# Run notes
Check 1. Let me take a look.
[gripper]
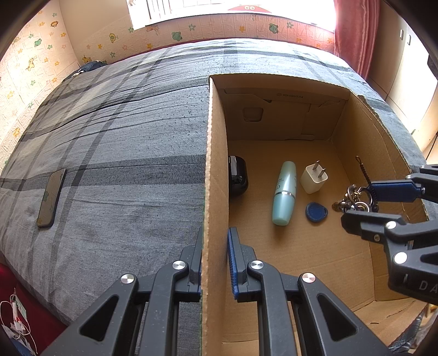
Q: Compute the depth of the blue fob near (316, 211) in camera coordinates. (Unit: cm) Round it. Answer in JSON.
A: {"result_cm": 19}
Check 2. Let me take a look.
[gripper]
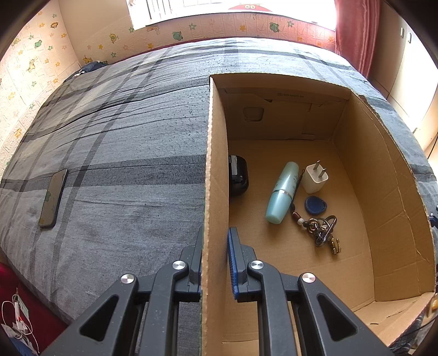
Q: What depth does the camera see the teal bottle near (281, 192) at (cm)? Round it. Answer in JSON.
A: {"result_cm": 18}
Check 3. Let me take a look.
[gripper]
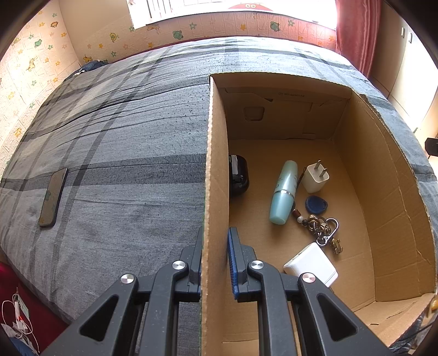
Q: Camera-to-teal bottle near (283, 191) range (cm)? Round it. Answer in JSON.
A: {"result_cm": 18}
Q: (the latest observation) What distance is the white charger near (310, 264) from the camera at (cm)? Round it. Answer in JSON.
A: {"result_cm": 14}
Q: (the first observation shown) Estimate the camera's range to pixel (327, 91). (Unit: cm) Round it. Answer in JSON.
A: {"result_cm": 17}
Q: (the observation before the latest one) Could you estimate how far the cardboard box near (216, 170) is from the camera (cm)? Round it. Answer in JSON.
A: {"result_cm": 11}
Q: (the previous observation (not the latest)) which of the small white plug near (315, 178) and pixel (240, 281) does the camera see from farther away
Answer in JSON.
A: {"result": "small white plug near (315, 178)"}
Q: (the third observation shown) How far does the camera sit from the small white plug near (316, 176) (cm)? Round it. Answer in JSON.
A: {"result_cm": 18}
